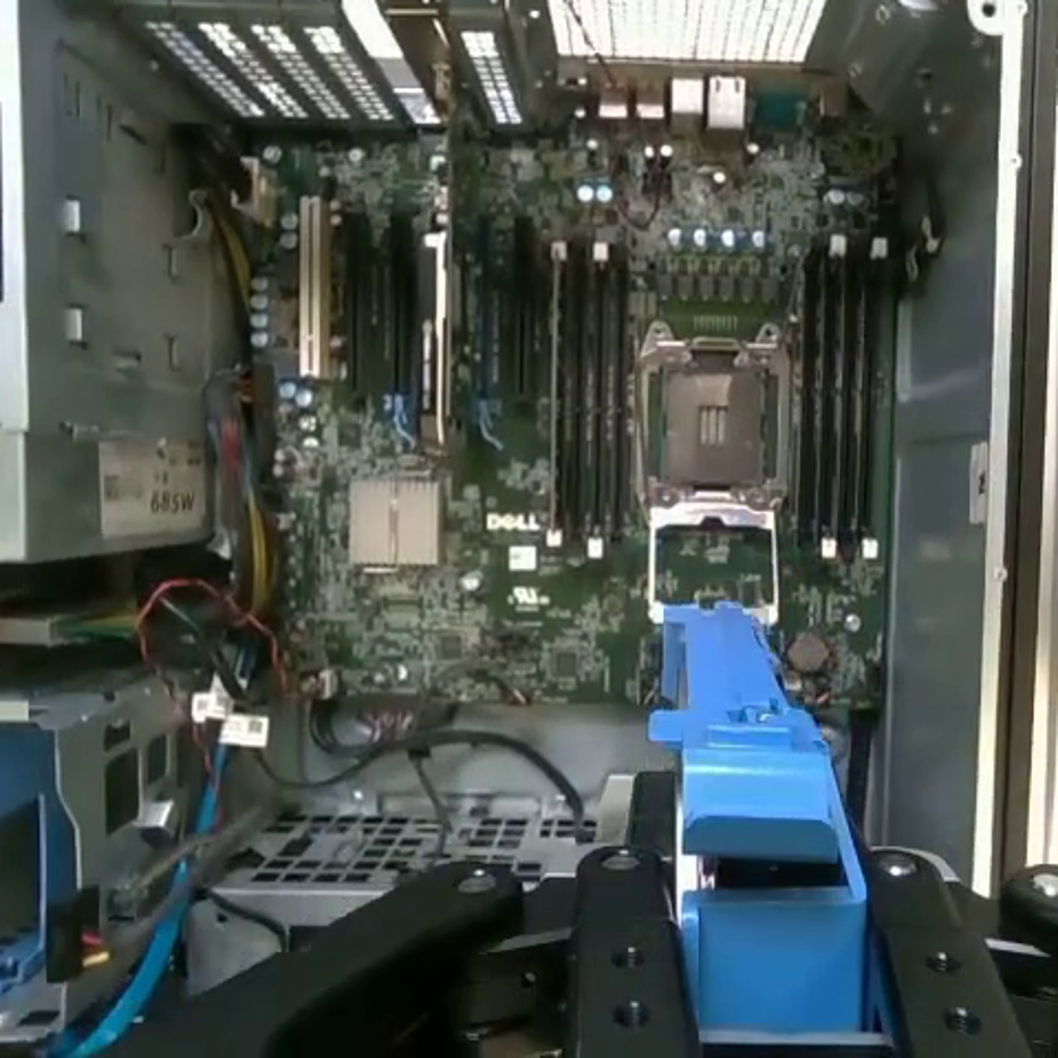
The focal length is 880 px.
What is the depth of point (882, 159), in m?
0.44
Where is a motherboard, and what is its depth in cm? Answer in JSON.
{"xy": [538, 347], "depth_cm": 43.6}
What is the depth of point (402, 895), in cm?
10.6
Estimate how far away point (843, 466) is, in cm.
44.1
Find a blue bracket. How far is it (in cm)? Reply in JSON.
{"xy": [779, 957], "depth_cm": 10.4}
